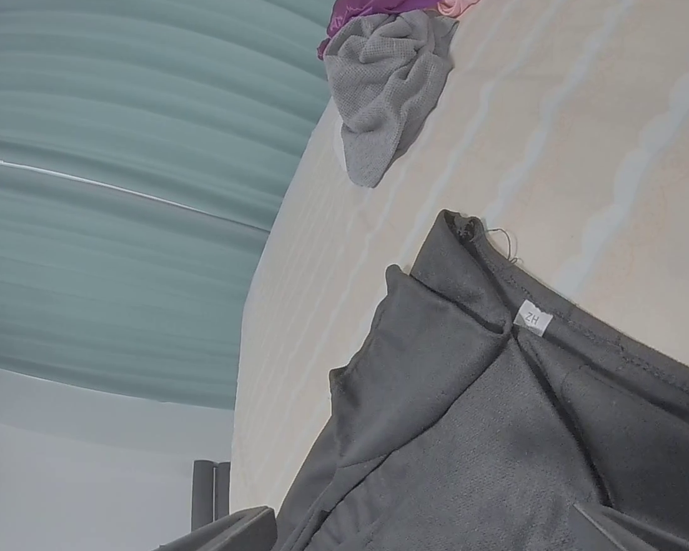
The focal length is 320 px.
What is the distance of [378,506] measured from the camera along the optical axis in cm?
19.0

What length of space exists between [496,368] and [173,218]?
1.828 meters

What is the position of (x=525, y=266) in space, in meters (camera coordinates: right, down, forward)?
(0.096, -0.008, 0.159)

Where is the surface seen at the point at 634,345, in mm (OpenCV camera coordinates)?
(110, 21, 90)

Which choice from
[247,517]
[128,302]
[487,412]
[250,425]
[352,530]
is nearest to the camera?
[247,517]

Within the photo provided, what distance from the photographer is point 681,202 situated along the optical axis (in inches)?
3.47

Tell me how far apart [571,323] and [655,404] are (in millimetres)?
52

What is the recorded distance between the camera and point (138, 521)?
162.7 cm

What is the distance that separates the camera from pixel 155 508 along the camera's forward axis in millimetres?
1744

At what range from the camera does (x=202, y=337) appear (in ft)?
6.955

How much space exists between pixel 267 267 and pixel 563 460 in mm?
1146

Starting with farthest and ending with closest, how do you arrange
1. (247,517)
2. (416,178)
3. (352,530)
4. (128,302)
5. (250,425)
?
(128,302)
(250,425)
(416,178)
(352,530)
(247,517)

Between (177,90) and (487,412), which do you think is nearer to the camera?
(487,412)

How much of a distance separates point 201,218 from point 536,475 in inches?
71.53

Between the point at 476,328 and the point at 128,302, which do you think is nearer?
the point at 476,328

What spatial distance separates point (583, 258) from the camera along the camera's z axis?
0.126 m

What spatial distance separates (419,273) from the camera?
228mm

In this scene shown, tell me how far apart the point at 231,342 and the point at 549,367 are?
2264mm

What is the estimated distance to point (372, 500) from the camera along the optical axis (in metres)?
0.200

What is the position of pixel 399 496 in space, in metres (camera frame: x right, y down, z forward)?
(0.031, 0.142, 0.175)

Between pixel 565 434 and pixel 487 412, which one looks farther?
pixel 487 412

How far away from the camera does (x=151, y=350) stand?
212.1 centimetres

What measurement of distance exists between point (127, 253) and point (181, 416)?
1.377 m
